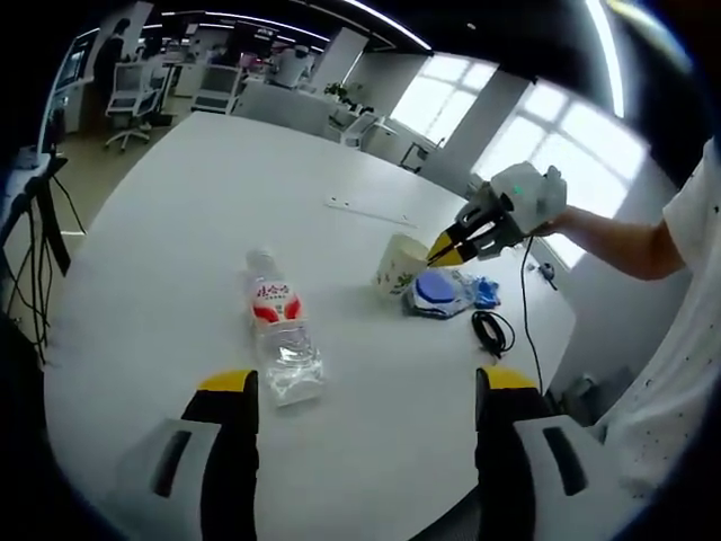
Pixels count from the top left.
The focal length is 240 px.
is the paper cup over 5 in wide
Return a boolean. false
How long is it, the paper cup (inches)? roughly 3.7 in
Which sits in front relative to the camera, the paper cup or the bottle? the bottle
